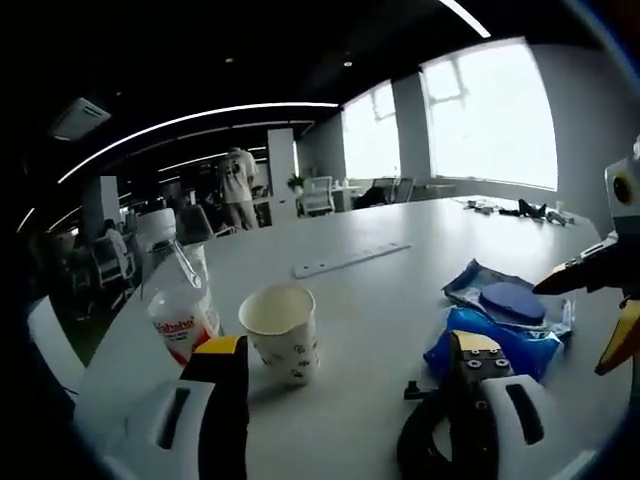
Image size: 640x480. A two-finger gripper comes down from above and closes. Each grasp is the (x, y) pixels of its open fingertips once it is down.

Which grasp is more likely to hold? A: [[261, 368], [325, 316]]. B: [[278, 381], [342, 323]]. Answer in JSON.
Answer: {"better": "A", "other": "slips"}

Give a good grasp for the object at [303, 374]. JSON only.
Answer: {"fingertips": [[238, 342], [328, 319]]}

